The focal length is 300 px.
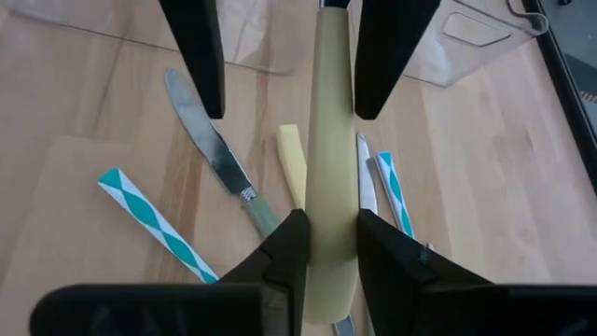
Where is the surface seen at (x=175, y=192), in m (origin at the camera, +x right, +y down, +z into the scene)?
(-0.086, 0.016, 0.208)

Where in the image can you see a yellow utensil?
[331, 140]

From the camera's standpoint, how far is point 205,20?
74mm

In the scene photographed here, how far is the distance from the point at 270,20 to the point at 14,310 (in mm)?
290

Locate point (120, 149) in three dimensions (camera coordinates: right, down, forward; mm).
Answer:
(-122, -13, 204)

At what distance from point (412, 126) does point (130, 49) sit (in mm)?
274

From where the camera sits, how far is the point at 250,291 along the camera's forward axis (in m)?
0.035

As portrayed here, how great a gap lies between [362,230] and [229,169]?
0.154m

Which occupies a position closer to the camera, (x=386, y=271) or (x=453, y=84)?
(x=386, y=271)

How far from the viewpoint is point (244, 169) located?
233 millimetres

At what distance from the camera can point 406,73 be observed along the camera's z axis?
0.347 m

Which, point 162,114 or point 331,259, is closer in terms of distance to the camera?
point 331,259

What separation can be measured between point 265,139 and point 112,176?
0.112 m

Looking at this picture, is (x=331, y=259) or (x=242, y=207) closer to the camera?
(x=331, y=259)

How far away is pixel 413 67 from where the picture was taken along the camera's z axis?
13.22 inches

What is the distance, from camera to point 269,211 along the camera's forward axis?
0.225 metres

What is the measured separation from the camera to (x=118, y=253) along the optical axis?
0.183 m

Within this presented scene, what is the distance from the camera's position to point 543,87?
475 millimetres
